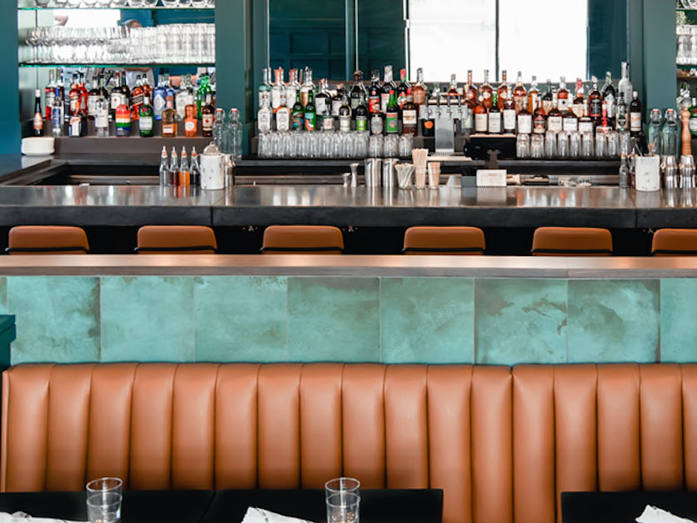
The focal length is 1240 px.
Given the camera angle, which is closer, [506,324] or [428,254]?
[506,324]

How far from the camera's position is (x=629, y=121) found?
7.88 meters

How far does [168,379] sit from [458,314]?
881 millimetres

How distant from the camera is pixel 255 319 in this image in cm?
385

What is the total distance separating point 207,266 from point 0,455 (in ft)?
2.67

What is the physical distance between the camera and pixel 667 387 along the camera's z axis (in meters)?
3.52

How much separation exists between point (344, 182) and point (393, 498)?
141 inches

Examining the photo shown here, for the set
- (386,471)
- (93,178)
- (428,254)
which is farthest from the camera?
(93,178)

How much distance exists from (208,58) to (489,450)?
5.54 meters

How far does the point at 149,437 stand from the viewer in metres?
3.65

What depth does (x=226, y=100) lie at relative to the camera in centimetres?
840

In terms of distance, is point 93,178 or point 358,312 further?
point 93,178

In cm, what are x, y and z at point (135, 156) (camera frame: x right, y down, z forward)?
(-146, -72, 861)

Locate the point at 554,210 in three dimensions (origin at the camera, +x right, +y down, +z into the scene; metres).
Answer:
(0.89, -0.22, 5.34)

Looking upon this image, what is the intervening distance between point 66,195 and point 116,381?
2.44 m

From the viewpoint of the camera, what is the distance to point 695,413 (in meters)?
3.51

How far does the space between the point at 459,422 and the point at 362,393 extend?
0.96 feet

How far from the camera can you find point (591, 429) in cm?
354

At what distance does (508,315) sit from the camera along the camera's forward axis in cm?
375

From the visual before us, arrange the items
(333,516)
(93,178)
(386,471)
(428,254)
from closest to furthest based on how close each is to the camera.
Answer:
(333,516), (386,471), (428,254), (93,178)

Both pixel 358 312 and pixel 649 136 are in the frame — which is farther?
pixel 649 136

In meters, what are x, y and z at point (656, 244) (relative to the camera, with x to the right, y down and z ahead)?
(1.28, -0.07, 5.09)

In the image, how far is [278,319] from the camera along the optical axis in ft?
12.6
